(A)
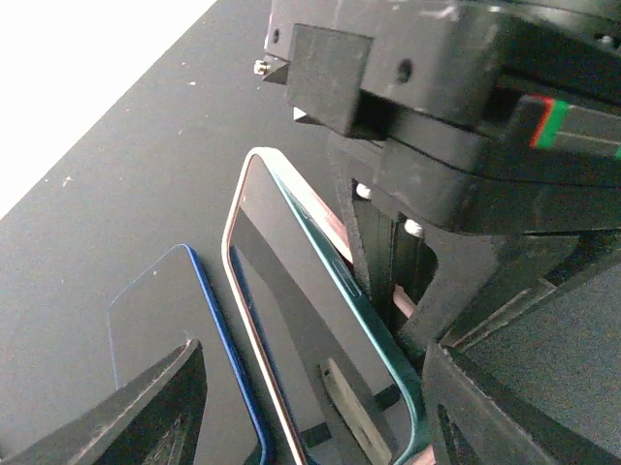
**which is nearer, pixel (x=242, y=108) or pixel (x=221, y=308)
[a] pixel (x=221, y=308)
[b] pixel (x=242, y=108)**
a

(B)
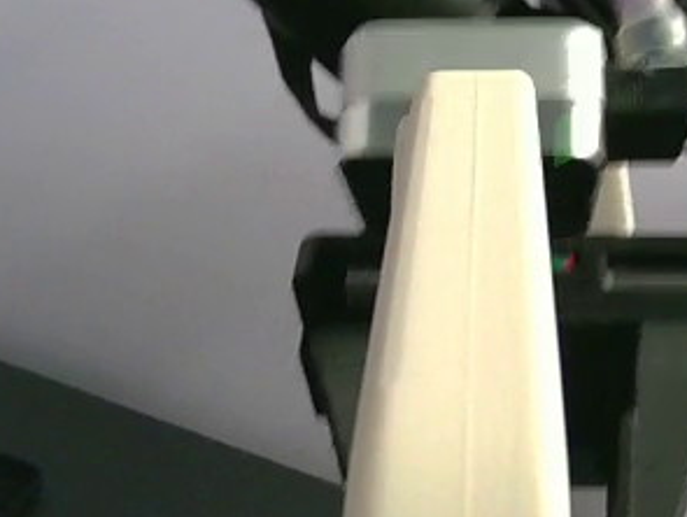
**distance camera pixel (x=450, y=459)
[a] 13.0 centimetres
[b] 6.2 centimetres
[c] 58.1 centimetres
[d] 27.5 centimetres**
b

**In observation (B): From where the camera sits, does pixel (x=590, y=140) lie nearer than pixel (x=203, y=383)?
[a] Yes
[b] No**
a

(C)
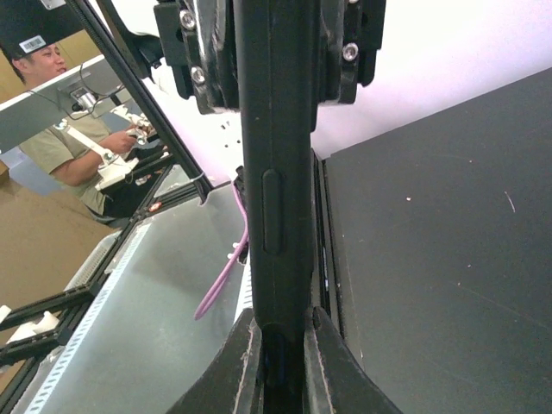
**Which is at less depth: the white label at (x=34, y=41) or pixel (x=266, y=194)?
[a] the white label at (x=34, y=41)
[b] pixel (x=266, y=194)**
b

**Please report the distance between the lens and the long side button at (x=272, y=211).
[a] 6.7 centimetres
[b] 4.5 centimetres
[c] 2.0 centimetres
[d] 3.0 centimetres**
a

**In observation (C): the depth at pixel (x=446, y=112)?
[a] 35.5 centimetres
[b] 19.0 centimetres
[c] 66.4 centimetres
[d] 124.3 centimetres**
c

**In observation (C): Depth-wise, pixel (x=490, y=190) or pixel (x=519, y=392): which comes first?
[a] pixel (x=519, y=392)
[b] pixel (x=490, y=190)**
a

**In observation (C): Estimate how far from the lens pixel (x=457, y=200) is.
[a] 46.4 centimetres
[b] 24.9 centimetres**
a

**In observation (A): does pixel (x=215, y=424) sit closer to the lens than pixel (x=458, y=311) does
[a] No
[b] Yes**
a

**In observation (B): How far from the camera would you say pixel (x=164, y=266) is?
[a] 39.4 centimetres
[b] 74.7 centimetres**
b

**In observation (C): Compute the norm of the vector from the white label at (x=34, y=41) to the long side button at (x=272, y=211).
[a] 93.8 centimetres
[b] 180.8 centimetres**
a

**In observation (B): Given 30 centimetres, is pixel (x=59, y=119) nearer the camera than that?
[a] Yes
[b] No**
b

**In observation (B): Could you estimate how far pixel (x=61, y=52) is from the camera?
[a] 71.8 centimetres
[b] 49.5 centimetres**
a

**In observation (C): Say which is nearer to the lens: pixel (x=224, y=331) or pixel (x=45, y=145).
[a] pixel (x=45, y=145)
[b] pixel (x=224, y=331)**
b

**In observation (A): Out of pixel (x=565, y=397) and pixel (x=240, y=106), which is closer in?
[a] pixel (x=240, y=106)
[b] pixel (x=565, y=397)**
b

